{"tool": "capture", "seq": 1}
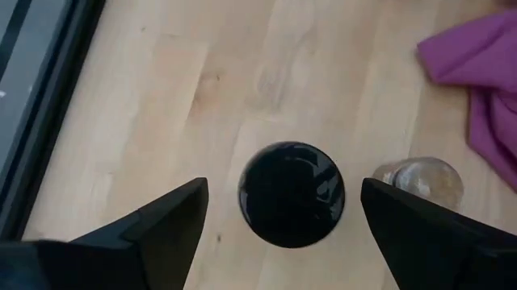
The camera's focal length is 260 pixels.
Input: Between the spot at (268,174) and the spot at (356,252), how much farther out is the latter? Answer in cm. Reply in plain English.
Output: The extra depth of the spot at (356,252) over the spot at (268,174) is 10.1 centimeters.
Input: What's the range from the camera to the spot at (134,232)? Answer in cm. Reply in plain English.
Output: The spot at (134,232) is at a depth of 6.2 centimeters.
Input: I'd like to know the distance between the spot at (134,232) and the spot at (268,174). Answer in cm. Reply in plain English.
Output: The vector from the spot at (134,232) to the spot at (268,174) has a length of 5.6 centimeters.
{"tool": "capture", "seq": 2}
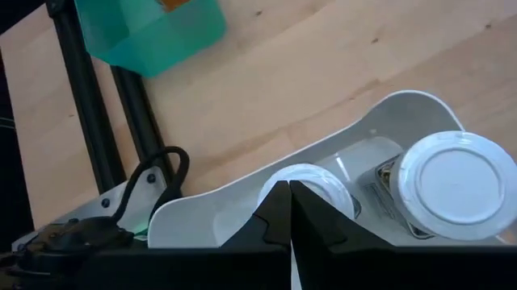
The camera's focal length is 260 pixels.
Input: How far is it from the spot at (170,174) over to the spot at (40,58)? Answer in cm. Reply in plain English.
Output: From the spot at (170,174) to the spot at (40,58) it is 25.3 centimeters.
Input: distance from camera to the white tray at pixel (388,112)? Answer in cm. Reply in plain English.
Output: In this image, the depth of the white tray at pixel (388,112) is roughly 17.7 centimeters.
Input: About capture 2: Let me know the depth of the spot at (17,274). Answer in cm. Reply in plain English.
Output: The z-distance from the camera to the spot at (17,274) is 10.1 centimeters.
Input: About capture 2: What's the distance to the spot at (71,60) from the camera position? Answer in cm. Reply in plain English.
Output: The depth at the spot at (71,60) is 30.3 centimeters.
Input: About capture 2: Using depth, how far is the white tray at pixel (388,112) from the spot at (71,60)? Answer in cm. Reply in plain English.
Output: The spot at (71,60) lies at a distance from the white tray at pixel (388,112) of about 34.1 centimeters.
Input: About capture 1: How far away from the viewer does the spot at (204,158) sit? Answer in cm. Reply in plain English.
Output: From the lens, the spot at (204,158) is about 22.3 centimeters away.
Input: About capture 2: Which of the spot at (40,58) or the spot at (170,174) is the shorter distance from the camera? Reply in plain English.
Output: Of the two, the spot at (40,58) and the spot at (170,174), the one nearest the camera is the spot at (170,174).
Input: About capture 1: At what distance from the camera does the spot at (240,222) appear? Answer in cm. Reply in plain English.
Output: As far as I can tell, the spot at (240,222) is 21.5 centimeters from the camera.
